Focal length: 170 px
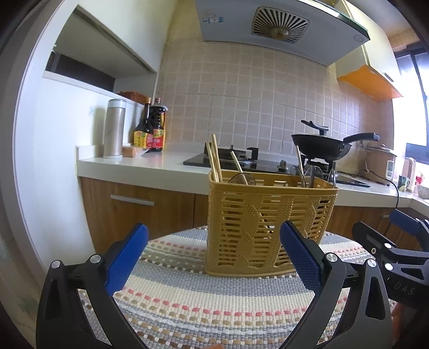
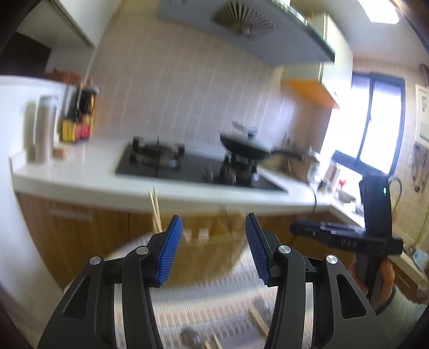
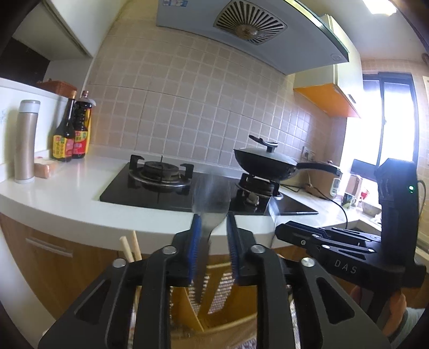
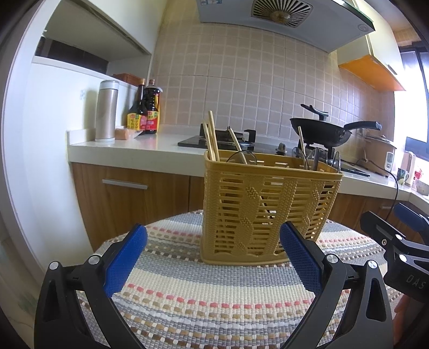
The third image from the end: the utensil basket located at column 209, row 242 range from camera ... 0.240 meters.
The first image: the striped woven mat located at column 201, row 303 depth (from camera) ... 0.163 meters.
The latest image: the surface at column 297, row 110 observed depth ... 0.858 meters.
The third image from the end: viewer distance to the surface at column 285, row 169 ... 1.200 meters.
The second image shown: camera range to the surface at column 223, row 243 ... 0.259 meters.
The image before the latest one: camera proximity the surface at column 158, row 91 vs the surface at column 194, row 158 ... The surface at column 158, row 91.
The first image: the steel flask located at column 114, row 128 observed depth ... 0.450 meters.
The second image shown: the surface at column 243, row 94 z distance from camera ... 0.969 meters.
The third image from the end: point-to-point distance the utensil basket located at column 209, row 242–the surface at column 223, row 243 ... 0.031 meters.
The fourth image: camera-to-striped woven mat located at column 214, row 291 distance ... 0.163 meters.
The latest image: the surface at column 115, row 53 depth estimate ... 0.653 meters.
